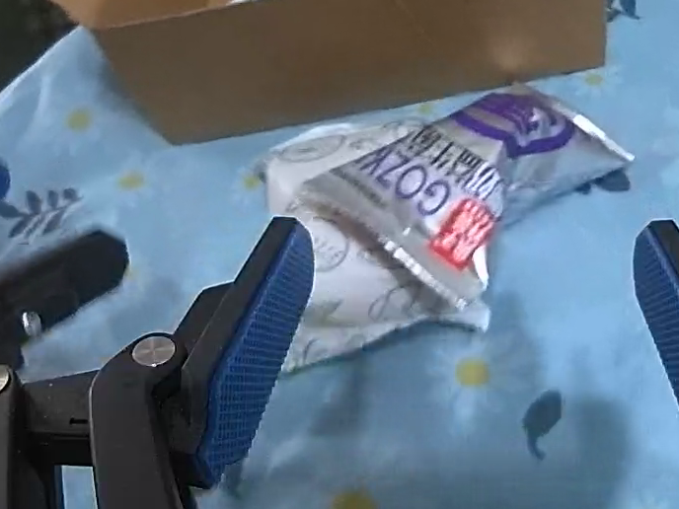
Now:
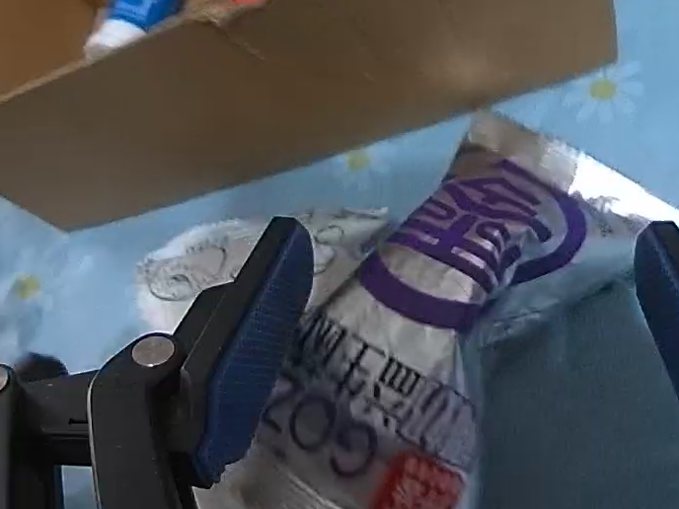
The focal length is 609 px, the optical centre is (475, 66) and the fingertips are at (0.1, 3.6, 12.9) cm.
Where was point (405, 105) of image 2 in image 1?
[464, 71]
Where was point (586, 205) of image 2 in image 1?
[576, 125]
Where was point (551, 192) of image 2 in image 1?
[554, 113]
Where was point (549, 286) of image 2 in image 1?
[546, 168]
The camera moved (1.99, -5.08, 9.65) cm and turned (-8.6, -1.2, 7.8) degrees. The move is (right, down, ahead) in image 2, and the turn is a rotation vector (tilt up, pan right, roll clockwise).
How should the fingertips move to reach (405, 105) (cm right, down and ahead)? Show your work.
Match in image 1: (464, 71)
Lens distortion: small
Corrected for the turn = (464, 71) rotated by (8.6, 1.2, -7.8) degrees = (471, -20)
Parallax in y = -20 - 105 = -125 px
Pixels from centre = -20 - 66 = -86 px
Depth = (focal length * move down - pixels from centre * move ahead) / parallax = (609 * (-5.08) - (-86) * 9.65) / (-125) = (-3093.72 - (-829.9)) / (-125) = -2263.82 / (-125) = 18.1 cm
Right of the camera = (x - centre x) * depth / focal length = (405 - 475) * 18.1 / 609 = -2.1 cm
Down from the camera = (y - centre y) * depth / focal length = (105 - 66) * 18.1 / 609 = 1.2 cm
Offset = (right, down, depth) - fingertips = (-2.1, 1.2, 18.1) - (0.1, 3.6, 12.9) = (-2.2, -2.4, 5.2) cm
Would closing now pinch that exact spot? no
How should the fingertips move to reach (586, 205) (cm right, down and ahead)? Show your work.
Match in image 1: (576, 125)
Lens distortion: small
Corrected for the turn = (576, 125) rotated by (8.6, 1.2, -7.8) degrees = (590, 19)
Parallax in y = 19 - 205 = -186 px
Pixels from centre = 19 - 66 = -47 px
Depth = (focal length * move down - pixels from centre * move ahead) / parallax = (609 * (-5.08) - (-47) * 9.65) / (-186) = (-3093.72 - (-453.55)) / (-186) = -2640.17 / (-186) = 14.2 cm
Right of the camera: about 2.7 cm
Down from the camera: about 3.4 cm
Offset = (right, down, depth) - fingertips = (2.7, 3.4, 14.2) - (0.1, 3.6, 12.9) = (2.6, -0.2, 1.3) cm
Would closing now pinch that exact spot? maybe
